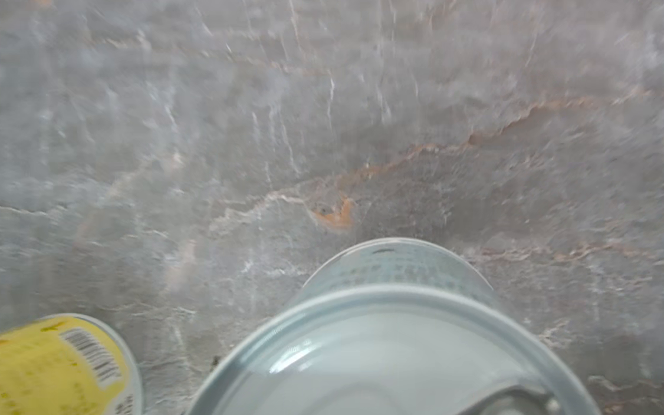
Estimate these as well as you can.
Operator: Give me the range from the camera to the spot at pixel (239, 108). Tell me briefly.
Robot: The camera is 19.2 cm from the spot at pixel (239, 108).
Operator: Give me the range from the camera to the spot at pixel (639, 112). Tell me briefly.
Robot: The camera is 15.4 cm from the spot at pixel (639, 112).
Operator: Give me the range from the camera to the spot at pixel (294, 376). Tell me briefly.
Robot: The camera is 6.4 cm from the spot at pixel (294, 376).
Operator: Give me the range from the camera to the spot at pixel (117, 274). Tell me briefly.
Robot: The camera is 20.5 cm from the spot at pixel (117, 274).
Operator: Give me the range from the camera to the spot at pixel (457, 106). Tell me briefly.
Robot: The camera is 17.1 cm from the spot at pixel (457, 106).
